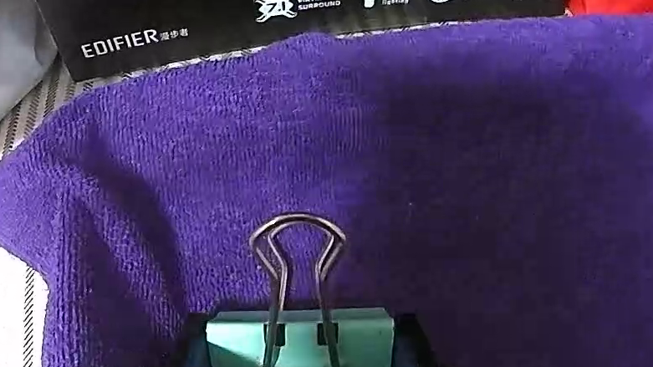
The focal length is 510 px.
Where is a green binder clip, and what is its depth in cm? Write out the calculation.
Pixel: (288, 366)
Endpoints: (213, 317), (390, 317)
Size in the image = 390 − 213 = 177 px
Real size ≈ 3.8 cm
Depth = focal length × real size ÷ size in the image = 510 × 3.8 ÷ 177 = 10.9 cm
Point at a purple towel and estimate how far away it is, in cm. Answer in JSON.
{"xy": [534, 188], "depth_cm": 14.4}
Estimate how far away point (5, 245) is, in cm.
11.9
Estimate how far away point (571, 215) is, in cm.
14.0
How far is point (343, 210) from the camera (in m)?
0.142
